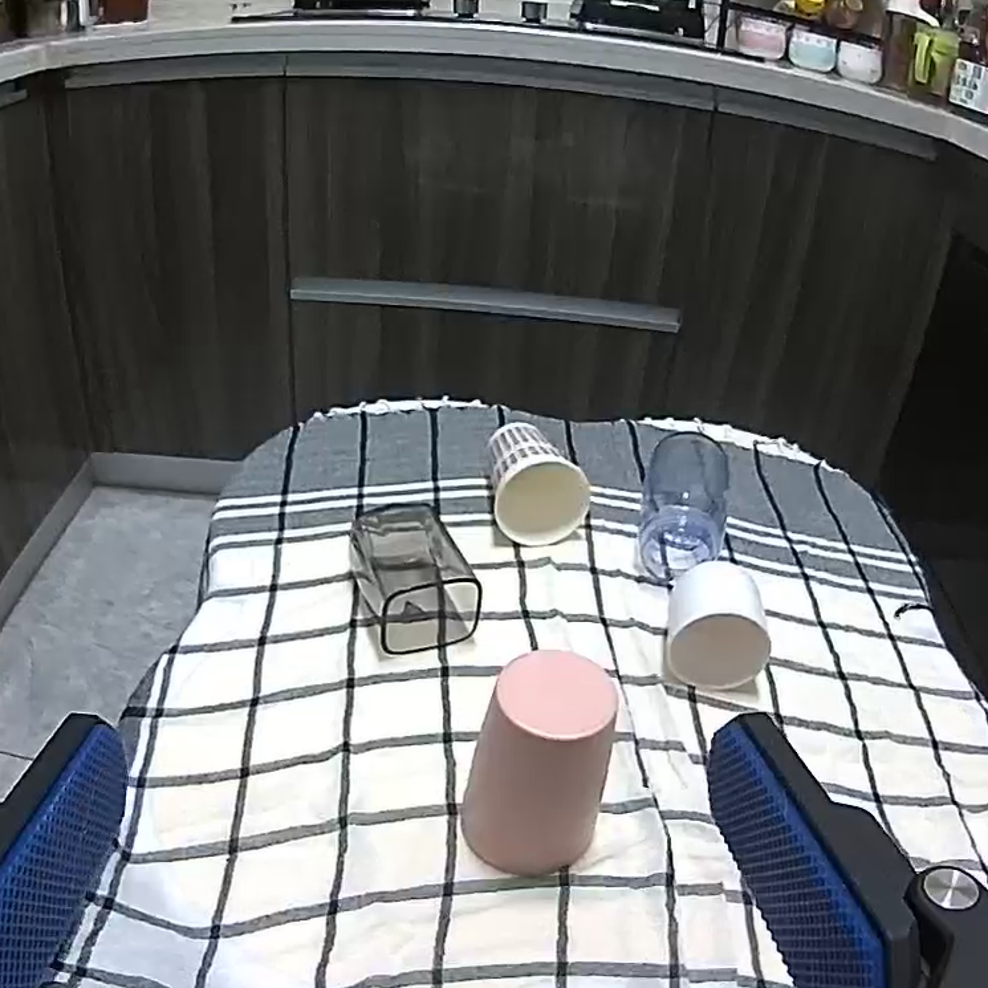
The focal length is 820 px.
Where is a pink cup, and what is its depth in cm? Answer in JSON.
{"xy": [541, 760], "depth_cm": 35.0}
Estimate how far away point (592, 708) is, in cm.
35.6
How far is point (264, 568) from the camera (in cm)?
58.8
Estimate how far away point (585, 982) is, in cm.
34.1
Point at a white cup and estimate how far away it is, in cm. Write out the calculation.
Location: (541, 496)
Edges: (539, 430), (539, 545)
Size in pixels = 545 − 430 = 115 px
Actual size ≈ 8.9 cm
Depth = focal length × actual size / size in pixels = 820 × 8.9 / 115 = 63.5 cm
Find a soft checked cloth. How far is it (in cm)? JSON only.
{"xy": [297, 982], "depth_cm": 33.7}
